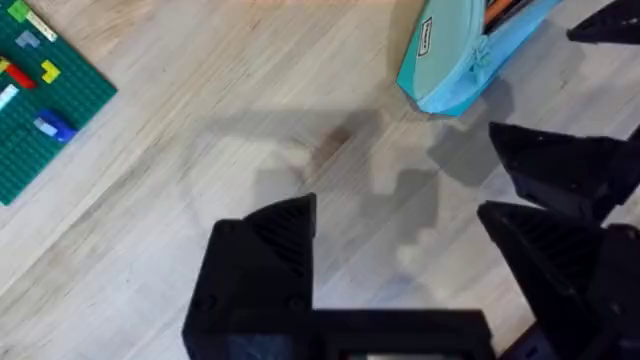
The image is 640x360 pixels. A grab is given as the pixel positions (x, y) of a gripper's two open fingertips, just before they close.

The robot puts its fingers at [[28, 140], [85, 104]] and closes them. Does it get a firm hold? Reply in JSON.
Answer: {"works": true}

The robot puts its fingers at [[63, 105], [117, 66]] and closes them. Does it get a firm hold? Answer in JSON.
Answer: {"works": false, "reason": "misses"}

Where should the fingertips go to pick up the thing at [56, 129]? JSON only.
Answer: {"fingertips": [[40, 138], [71, 111]]}

